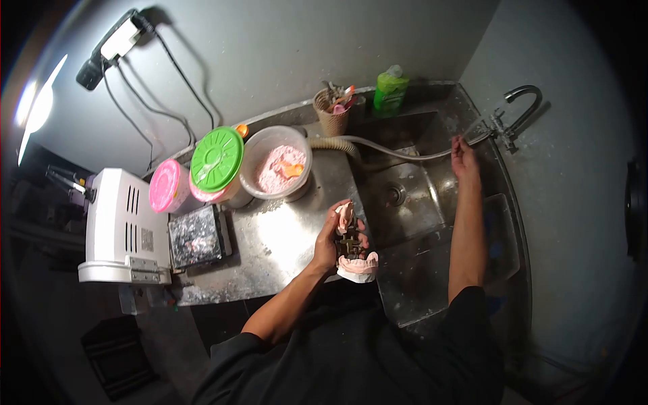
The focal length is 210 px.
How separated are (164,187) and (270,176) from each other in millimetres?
322

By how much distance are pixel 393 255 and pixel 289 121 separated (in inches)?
19.83

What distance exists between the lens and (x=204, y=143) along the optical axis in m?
0.456

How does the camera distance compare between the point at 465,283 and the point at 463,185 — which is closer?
the point at 465,283

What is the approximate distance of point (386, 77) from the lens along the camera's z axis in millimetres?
451

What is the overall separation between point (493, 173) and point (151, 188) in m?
1.080

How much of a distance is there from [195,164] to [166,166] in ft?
0.420

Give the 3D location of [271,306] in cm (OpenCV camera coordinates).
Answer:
(-10.3, 19.1, 36.6)

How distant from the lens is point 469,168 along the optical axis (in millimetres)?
398

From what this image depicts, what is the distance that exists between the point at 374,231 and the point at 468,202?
476mm

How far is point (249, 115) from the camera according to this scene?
1.804ft

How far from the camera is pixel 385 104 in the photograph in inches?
22.14

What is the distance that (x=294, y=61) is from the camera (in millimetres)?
406

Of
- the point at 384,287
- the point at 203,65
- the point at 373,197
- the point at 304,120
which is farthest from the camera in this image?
the point at 373,197

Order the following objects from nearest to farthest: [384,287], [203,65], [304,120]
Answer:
[203,65] < [384,287] < [304,120]

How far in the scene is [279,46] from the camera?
0.344m

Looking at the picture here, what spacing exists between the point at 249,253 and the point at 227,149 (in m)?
0.307

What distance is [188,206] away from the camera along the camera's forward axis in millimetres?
605

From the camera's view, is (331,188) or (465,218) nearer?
(465,218)

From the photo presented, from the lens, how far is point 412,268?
534mm

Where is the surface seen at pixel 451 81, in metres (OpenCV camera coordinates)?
(0.452, -0.457, 0.529)

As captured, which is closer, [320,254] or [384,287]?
[320,254]

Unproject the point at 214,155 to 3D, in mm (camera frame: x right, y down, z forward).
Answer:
(-273, -133, 447)
